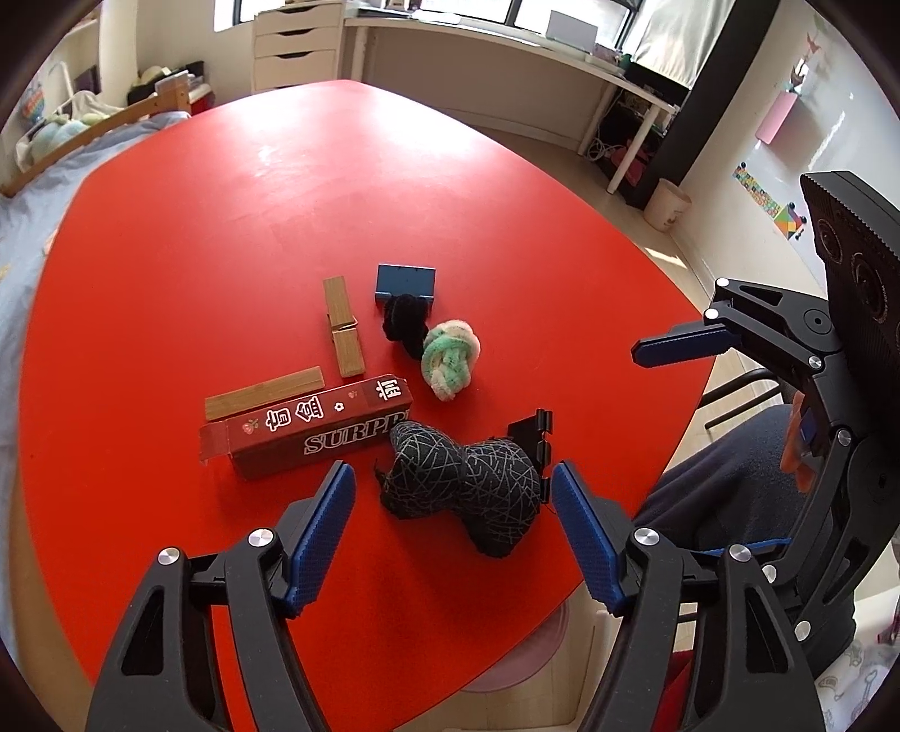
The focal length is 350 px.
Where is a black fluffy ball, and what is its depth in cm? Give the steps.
Location: (405, 324)
Opposite edges: (400, 343), (411, 295)
Apparent size = sqrt((411 - 400)**2 + (343 - 295)**2) = 49 px
True size ~ 2.4 cm
Depth = focal length * true size / apparent size = 350 * 2.4 / 49 = 17.1 cm
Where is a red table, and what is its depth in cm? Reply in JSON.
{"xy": [280, 197], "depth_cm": 21.9}
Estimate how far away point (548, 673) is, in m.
0.46
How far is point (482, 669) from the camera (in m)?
0.10
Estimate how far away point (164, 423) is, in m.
0.12
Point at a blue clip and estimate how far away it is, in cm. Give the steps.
Location: (405, 278)
Opposite edges: (375, 283), (434, 287)
Apparent size = sqrt((434 - 375)**2 + (287 - 283)**2) = 59 px
True size ~ 3.2 cm
Depth = focal length * true size / apparent size = 350 * 3.2 / 59 = 19.0 cm
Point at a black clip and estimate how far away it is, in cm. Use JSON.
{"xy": [535, 433], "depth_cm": 14.1}
